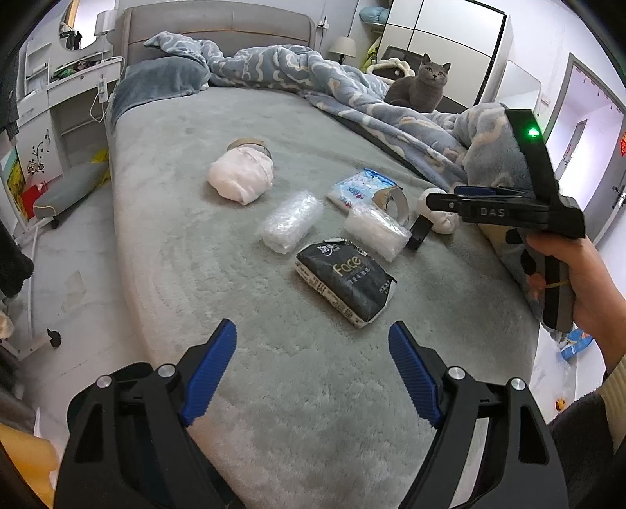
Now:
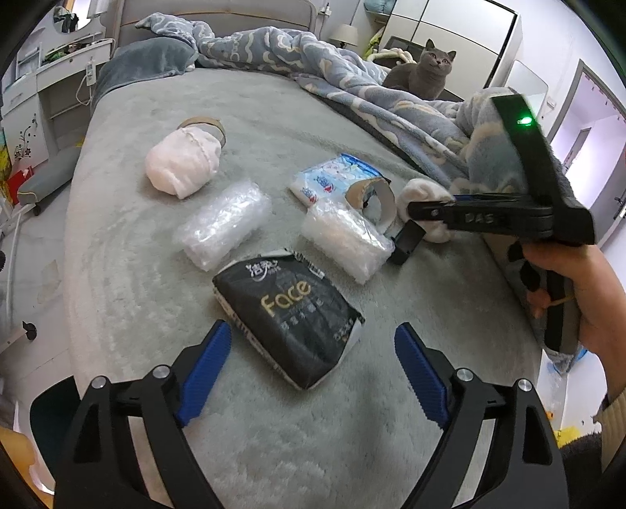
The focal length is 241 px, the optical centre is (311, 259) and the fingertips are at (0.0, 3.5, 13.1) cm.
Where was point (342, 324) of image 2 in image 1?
[383, 283]
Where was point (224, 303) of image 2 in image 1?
[306, 271]
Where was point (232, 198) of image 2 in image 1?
[298, 202]
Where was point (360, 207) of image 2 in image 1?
[384, 208]
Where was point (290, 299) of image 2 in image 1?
[349, 267]
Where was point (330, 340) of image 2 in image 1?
[377, 291]
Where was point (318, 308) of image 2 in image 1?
[367, 272]
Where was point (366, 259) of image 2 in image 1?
[393, 243]
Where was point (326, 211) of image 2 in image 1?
[362, 211]
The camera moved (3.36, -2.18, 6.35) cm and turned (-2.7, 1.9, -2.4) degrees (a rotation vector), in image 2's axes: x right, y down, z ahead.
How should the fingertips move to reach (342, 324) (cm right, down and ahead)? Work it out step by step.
Same point in image 1: (383, 283)
Lens distortion: small
With the camera's turn undone = (383, 283) rotated by (2.7, -1.9, 2.4) degrees = (373, 274)
Shift in y = 274 - 324 = -50 px
Pixels from centre = 274 - 259 = 15 px
Depth = (focal length * move down - pixels from centre * move ahead) / shift = (241 * (-2.18) - 15 * 6.35) / (-50) = (-525.38 - 95.25) / (-50) = -620.63 / (-50) = 12.4 cm
Right of the camera ~ 1.7 cm
Down from the camera ~ 3.5 cm
From the fingertips = (right, down, depth) - fingertips = (1.7, 3.5, 12.4) - (0.0, 3.5, 13.1) = (1.7, 0.0, -0.7) cm
Is that point where the fingertips would close? yes
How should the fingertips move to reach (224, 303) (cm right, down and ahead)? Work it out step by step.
Same point in image 1: (306, 271)
Lens distortion: small
With the camera's turn undone = (306, 271) rotated by (2.7, -1.9, 2.4) degrees = (298, 259)
Shift in x = 298 - 224 = 74 px
Pixels from centre = 298 - 311 = -13 px
Depth = (focal length * move right - pixels from centre * move ahead) / shift = (241 * 3.36 - (-13) * 6.35) / 74 = (809.76 - (-82.55)) / 74 = 892.31 / 74 = 12.1 cm
Right of the camera ~ -4.6 cm
Down from the camera ~ 2.3 cm
From the fingertips = (right, down, depth) - fingertips = (-4.6, 2.3, 12.1) - (0.0, 3.5, 13.1) = (-4.6, -1.2, -1.0) cm
Is that point where the fingertips would close? maybe
